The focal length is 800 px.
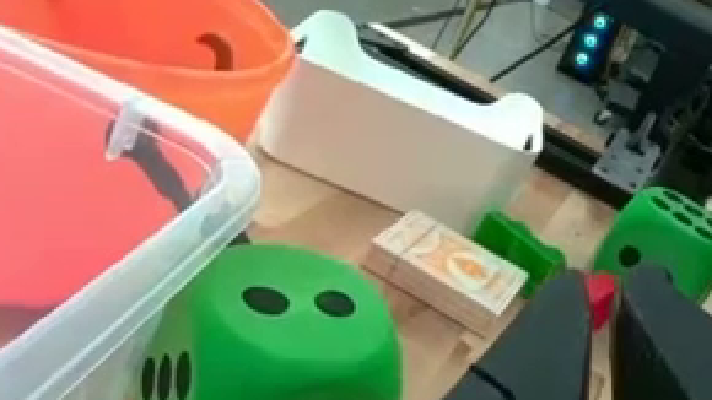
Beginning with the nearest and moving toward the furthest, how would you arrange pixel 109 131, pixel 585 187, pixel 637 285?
pixel 637 285 < pixel 109 131 < pixel 585 187

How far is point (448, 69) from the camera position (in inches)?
33.95

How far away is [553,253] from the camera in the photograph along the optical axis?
21.24 inches

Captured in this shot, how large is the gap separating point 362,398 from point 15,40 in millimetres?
163

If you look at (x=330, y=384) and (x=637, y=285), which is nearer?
(x=637, y=285)

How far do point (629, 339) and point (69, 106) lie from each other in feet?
0.700

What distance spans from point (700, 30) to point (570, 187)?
1.678ft

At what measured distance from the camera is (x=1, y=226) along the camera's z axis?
0.327 metres

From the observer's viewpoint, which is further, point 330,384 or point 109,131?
point 330,384

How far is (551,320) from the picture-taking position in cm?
8.6

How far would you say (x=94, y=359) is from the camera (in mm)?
168

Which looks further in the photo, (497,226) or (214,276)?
(497,226)

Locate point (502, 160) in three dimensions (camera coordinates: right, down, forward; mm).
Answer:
(101, -27, 540)

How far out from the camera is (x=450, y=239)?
0.527 m

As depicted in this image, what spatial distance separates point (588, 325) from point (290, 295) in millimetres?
235

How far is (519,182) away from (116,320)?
41.9cm

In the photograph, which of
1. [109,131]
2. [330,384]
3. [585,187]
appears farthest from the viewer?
[585,187]

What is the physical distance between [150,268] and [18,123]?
4.50 inches

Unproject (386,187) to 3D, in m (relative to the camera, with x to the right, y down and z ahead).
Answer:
(0.024, -0.009, 0.572)

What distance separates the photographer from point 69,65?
26.0cm

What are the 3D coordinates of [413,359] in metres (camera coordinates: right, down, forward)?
(0.033, 0.087, 0.441)

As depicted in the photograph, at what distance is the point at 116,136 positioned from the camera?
0.254 meters

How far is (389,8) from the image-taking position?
4.507 metres
